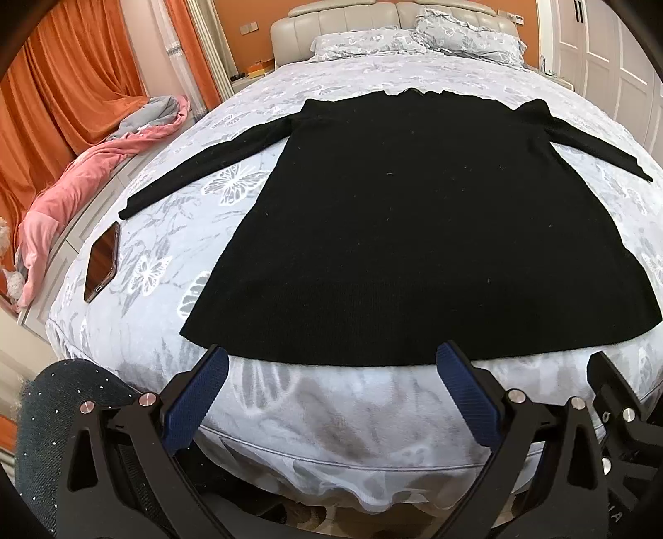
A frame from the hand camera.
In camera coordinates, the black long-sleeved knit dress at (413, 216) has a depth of 21.0 centimetres.
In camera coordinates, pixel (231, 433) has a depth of 14.2 centimetres.
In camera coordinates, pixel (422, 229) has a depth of 20.0 centimetres.
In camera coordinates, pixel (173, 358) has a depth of 17.6 centimetres.
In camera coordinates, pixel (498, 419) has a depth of 5.6 centimetres.
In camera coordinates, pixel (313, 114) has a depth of 40.5 centimetres.
